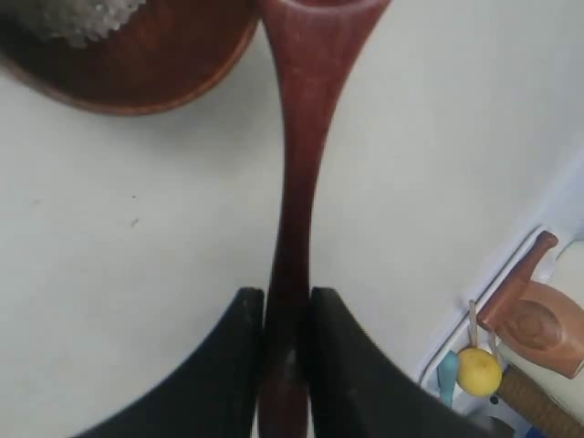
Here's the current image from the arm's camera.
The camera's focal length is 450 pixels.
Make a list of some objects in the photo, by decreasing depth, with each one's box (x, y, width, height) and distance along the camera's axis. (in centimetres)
- yellow round toy: [457, 348, 46, 49], 60.0 cm
- light blue plastic utensil: [437, 350, 22, 57], 59.9 cm
- brown wooden bowl: [0, 0, 258, 115], 13.0 cm

